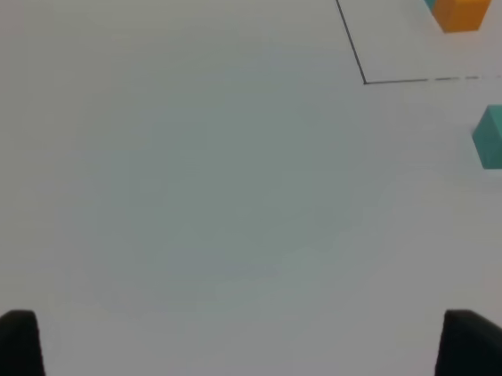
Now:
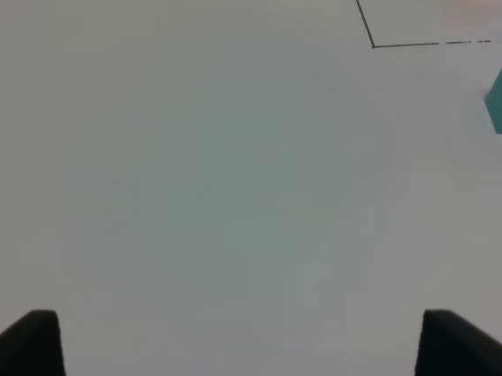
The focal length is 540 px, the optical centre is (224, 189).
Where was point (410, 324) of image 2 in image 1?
[400, 358]
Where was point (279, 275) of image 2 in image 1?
[273, 308]
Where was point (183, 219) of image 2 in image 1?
[181, 252]
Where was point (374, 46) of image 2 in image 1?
[365, 82]
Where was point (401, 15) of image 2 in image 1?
[392, 51]
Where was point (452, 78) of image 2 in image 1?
[441, 114]
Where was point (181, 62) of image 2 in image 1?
[179, 96]
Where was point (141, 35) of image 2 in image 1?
[140, 69]
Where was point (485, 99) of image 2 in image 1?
[472, 134]
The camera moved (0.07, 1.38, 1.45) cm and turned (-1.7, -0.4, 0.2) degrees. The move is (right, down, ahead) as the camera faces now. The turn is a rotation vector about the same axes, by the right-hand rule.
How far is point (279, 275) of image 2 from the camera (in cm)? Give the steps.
Match in image 1: (273, 308)
Lens distortion: small
With the camera's turn undone = (273, 308) rotated by (1.7, 0.4, -0.2) degrees = (277, 291)
Parallax in y = 291 − 275 = 16 px
Pixels from centre = 291 − 189 = 102 px
Depth = (focal length × move down − pixels from centre × move ahead) ÷ parallax = (540 × 1.38 − 102 × 1.45) ÷ 16 = (745.2 − 147.9) ÷ 16 = 597.3 ÷ 16 = 37.3 cm
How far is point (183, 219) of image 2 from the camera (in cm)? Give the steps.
Match in image 1: (181, 252)
Lens distortion: small
With the camera's turn undone = (181, 252) rotated by (1.7, 0.4, -0.2) degrees = (185, 236)
Parallax in y = 236 − 219 = 17 px
Pixels from centre = 236 − 189 = 47 px
Depth = (focal length × move down − pixels from centre × move ahead) ÷ parallax = (540 × 1.38 − 47 × 1.45) ÷ 17 = (745.2 − 68.15) ÷ 17 = 677.05 ÷ 17 = 39.8 cm
